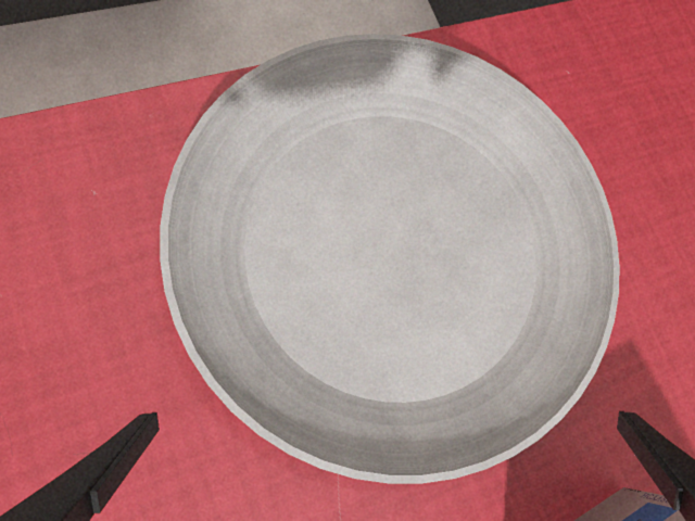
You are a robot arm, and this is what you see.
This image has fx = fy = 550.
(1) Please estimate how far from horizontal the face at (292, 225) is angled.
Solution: about 0°
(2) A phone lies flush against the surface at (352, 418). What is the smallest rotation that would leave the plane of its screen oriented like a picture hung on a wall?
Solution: about 57°
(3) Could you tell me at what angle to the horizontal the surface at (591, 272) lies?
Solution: about 42°
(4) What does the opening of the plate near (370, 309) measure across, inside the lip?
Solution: about 26.1 centimeters
